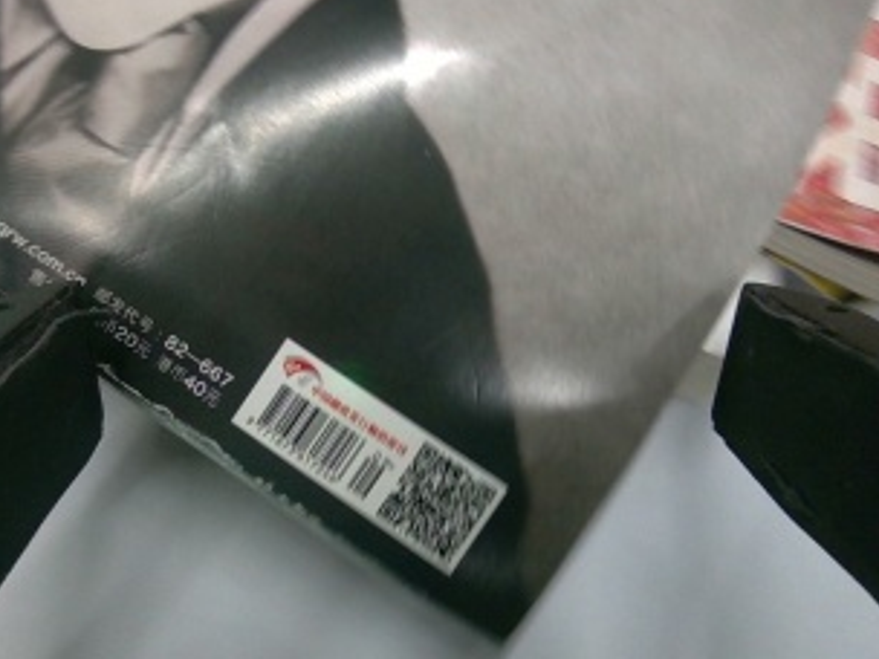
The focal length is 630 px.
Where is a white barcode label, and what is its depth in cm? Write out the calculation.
Position in the image: (406, 481)
Endpoints: (258, 380), (478, 530)
Span in pixels = sqrt((478 - 258)^2 + (530 - 380)^2) = 266 px
True span: about 3.5 cm
Distance = focal length * true span / span in pixels = 630 * 3.5 / 266 = 8.3 cm
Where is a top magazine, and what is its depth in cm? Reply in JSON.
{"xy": [377, 180], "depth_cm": 9.1}
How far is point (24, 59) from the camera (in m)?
0.09
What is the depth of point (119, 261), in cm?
8.7
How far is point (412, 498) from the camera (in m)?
0.08
